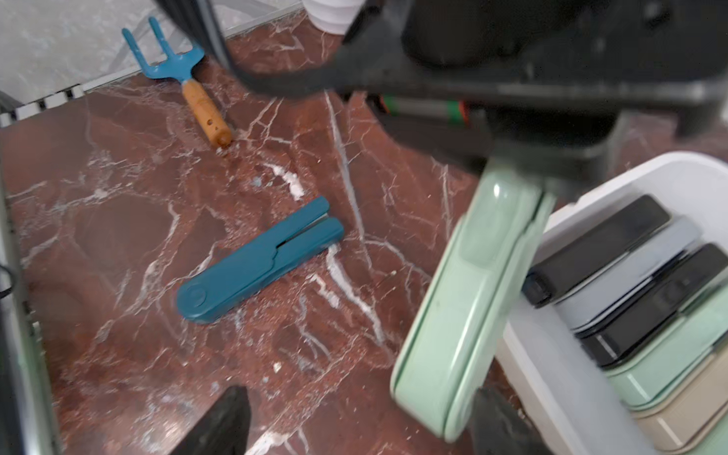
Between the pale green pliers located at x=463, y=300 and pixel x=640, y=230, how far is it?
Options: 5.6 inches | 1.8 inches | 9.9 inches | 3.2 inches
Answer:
9.9 inches
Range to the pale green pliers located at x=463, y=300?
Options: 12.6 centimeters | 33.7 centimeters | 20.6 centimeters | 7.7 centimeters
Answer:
12.6 centimeters
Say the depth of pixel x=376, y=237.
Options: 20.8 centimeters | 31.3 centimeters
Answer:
31.3 centimeters
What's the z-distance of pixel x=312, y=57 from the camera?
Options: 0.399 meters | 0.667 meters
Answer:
0.399 meters
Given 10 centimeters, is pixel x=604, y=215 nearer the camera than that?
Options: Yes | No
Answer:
No
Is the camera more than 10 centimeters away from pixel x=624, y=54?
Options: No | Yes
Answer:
No
